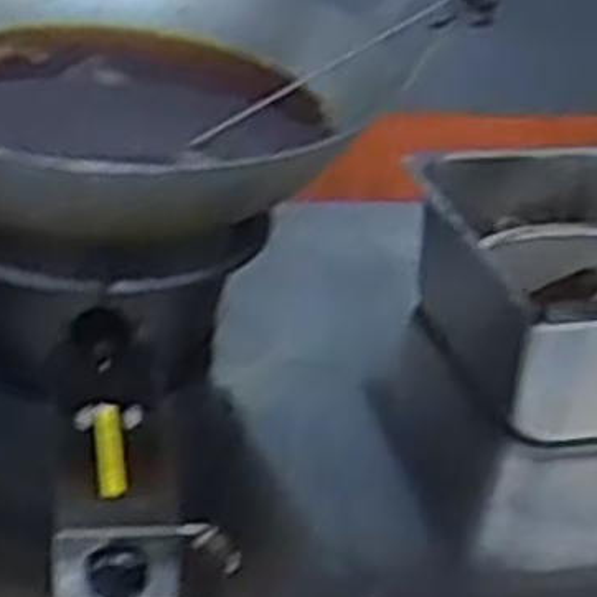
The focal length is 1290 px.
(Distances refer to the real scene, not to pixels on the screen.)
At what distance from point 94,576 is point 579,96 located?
34.85 inches

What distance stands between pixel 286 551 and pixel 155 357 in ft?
0.859

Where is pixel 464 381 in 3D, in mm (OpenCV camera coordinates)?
(155, 78, 1218)

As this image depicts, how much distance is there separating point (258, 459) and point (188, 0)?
428mm

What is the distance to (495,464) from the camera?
3.964 ft

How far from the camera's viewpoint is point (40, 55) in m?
1.189

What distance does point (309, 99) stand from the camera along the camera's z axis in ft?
3.802

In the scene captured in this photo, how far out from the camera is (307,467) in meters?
1.206

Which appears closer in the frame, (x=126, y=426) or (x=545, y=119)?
(x=126, y=426)

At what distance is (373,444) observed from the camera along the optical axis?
1.220 metres

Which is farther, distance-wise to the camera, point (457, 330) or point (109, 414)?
point (457, 330)

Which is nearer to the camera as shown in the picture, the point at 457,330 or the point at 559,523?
the point at 559,523

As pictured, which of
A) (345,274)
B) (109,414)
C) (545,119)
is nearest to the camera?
(109,414)

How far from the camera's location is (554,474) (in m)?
1.118

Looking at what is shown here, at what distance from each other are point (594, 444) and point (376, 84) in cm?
36.5

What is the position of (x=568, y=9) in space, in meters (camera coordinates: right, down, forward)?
(0.262, -0.281, 1.303)

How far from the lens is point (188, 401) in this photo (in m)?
1.200

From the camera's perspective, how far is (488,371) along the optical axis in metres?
1.183

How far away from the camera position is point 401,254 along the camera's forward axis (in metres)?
1.458

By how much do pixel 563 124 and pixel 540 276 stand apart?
1.264 ft

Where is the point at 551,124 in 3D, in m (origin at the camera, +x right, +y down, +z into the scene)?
(0.305, -0.208, 1.596)

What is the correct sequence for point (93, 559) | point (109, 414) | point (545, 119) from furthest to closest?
point (545, 119), point (109, 414), point (93, 559)

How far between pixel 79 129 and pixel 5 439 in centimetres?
31.3
